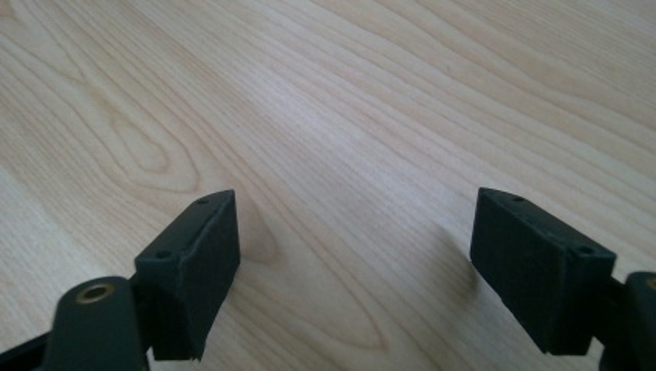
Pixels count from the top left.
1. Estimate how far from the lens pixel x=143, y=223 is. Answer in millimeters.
107 millimeters
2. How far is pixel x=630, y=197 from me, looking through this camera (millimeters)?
118 millimeters
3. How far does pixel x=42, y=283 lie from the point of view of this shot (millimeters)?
99 millimeters
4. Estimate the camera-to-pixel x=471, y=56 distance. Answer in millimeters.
143 millimeters
